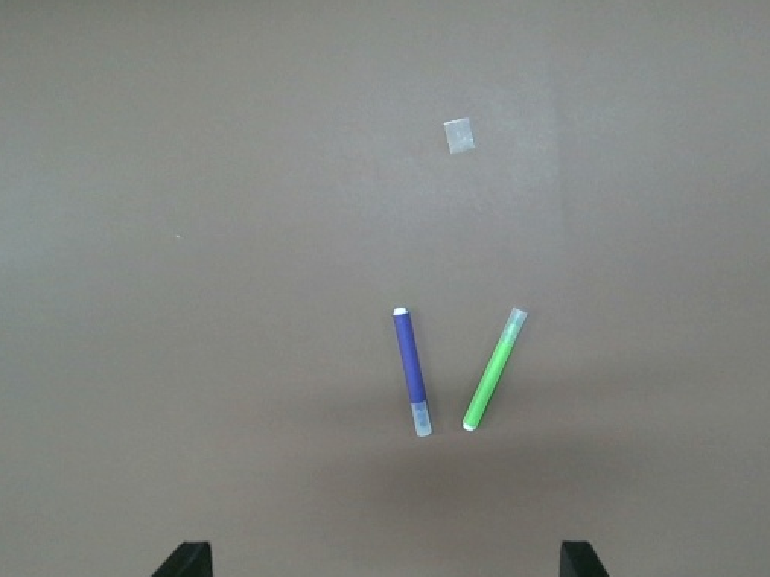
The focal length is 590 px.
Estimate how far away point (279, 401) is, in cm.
61.5
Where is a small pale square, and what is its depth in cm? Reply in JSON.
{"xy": [458, 131], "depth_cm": 55.2}
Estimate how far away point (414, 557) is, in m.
0.630
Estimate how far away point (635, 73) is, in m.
0.529
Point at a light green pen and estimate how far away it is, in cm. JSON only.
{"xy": [496, 364], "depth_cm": 58.0}
